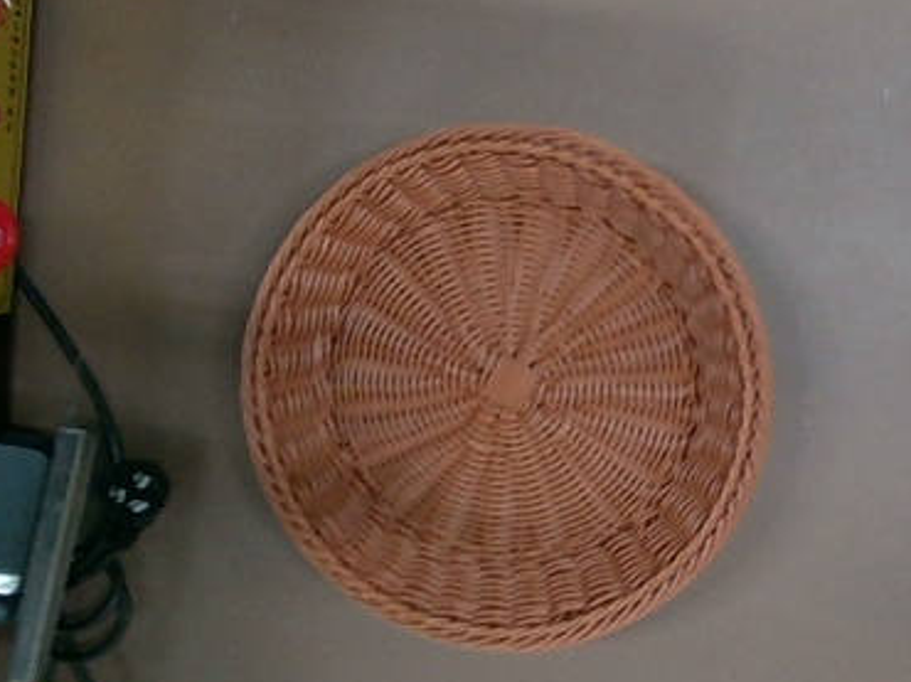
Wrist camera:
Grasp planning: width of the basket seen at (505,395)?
11.4 in.
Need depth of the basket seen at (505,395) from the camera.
22.0 in.
